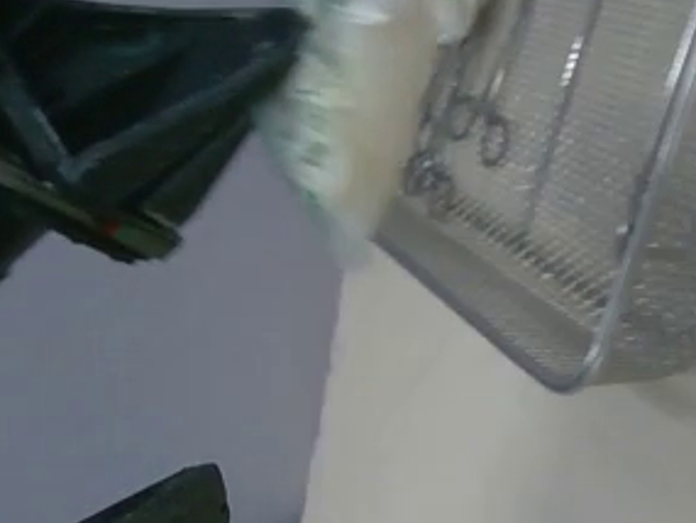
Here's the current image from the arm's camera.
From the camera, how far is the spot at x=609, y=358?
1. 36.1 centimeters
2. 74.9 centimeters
1. 36.1 centimeters
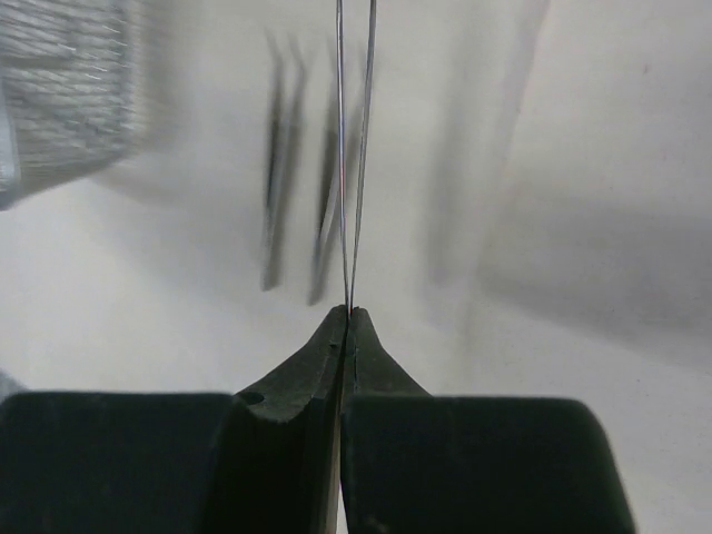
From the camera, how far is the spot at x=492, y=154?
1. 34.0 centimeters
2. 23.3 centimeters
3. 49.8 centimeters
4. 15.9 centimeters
4. 15.9 centimeters
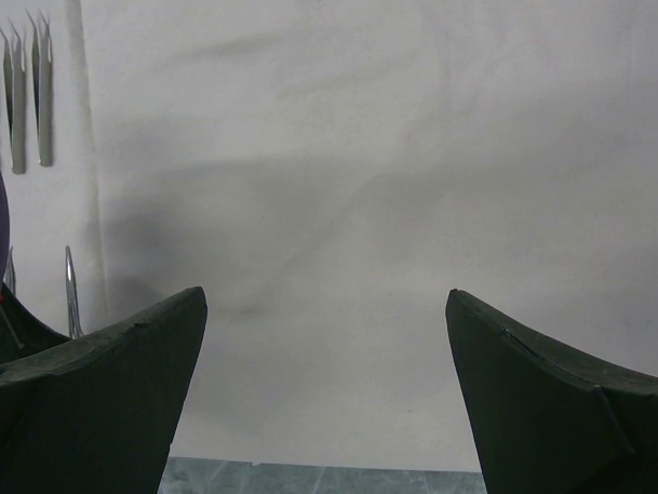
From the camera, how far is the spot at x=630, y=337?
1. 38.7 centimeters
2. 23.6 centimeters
2. 23.6 centimeters
